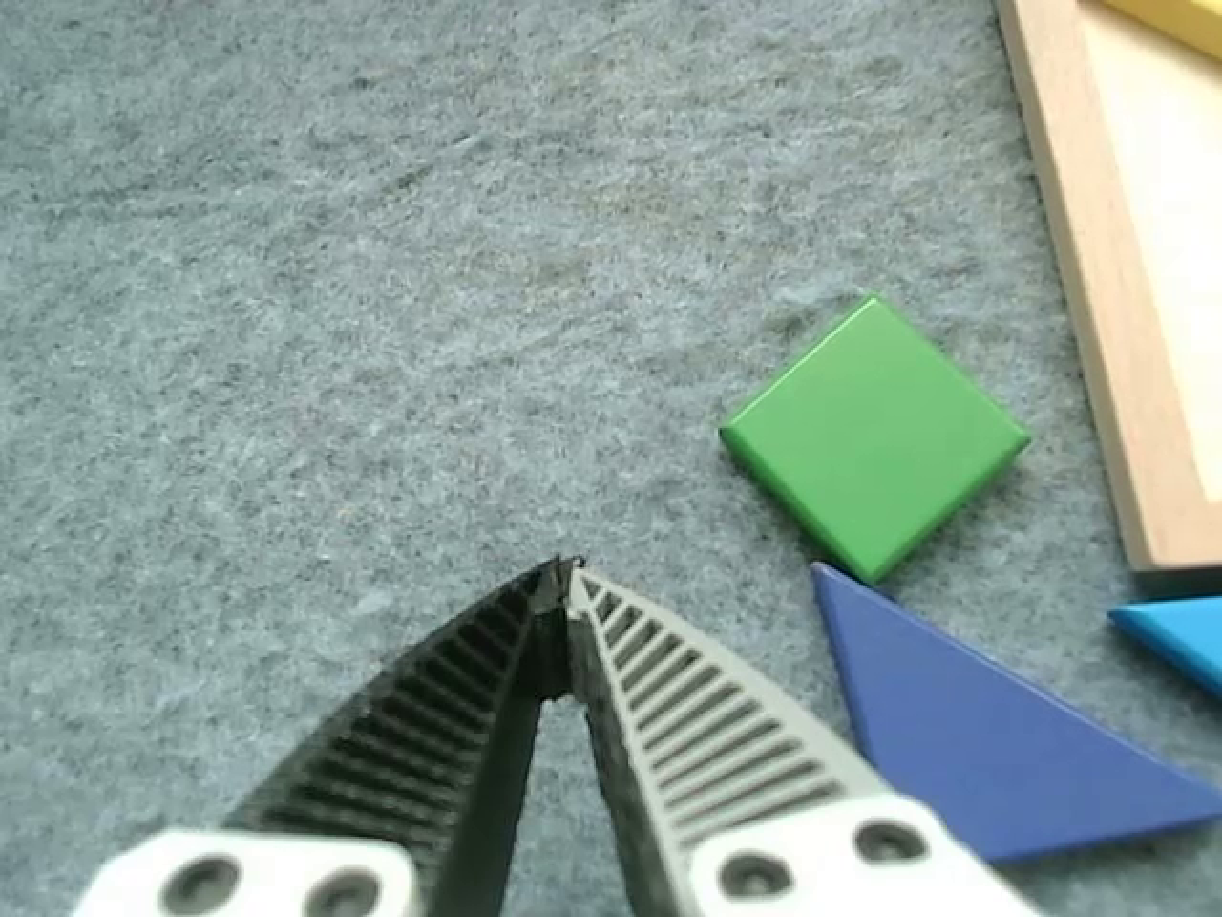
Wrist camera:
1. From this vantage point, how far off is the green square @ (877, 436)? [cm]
13.7cm
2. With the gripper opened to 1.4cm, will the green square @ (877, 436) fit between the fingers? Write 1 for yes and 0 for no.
0
